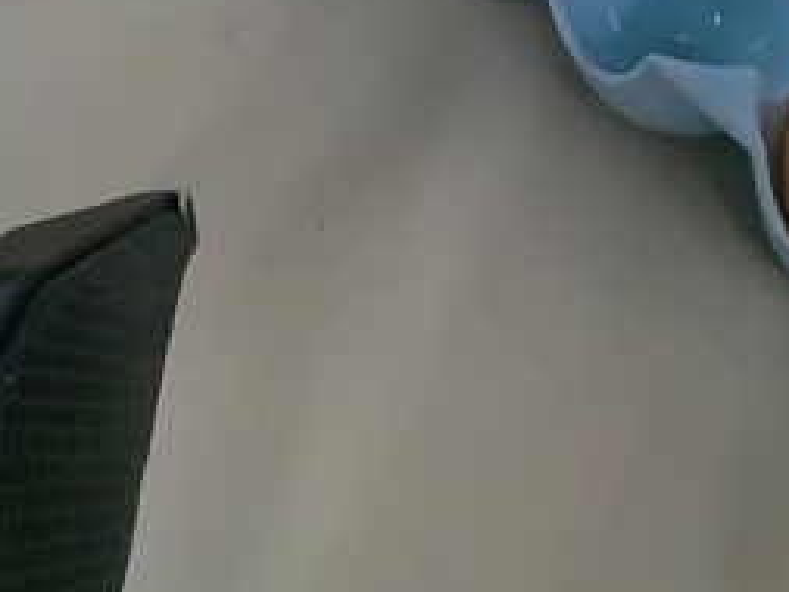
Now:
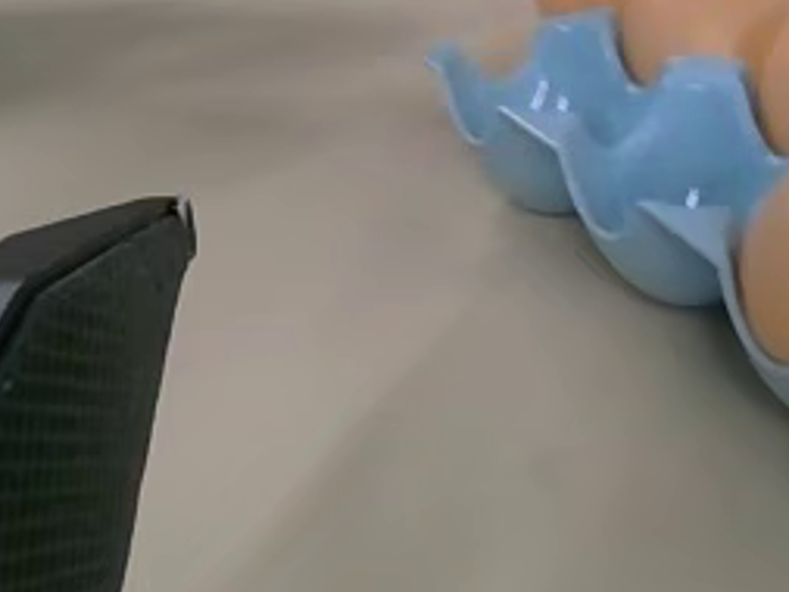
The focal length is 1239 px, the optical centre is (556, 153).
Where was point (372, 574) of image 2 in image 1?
[64, 127]
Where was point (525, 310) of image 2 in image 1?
out of view
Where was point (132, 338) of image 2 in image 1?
on the gripper
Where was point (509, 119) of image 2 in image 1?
out of view
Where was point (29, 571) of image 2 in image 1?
on the gripper
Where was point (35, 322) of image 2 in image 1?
on the gripper
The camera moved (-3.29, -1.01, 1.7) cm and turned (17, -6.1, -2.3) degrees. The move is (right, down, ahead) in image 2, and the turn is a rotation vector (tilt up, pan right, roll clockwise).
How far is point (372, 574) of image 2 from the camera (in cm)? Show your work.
Match in image 1: (64, 127)
Lens distortion: small
Corrected for the turn = (64, 127) rotated by (-17, 6.1, 2.3) degrees = (191, 480)
Shift in x = 191 - 372 = -181 px
Pixels from centre = 191 - 556 = -365 px
Depth = (focal length · move right - pixels from centre · move ahead) / shift = (1239 · (-3.29) - (-365) · 1.7) / (-181) = (-4076.31 - (-620.5)) / (-181) = -3455.81 / (-181) = 19.1 cm
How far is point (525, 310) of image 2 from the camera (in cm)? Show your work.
Match in image 1: out of view, so can't triangulate
Depth ≈ 25.3 cm
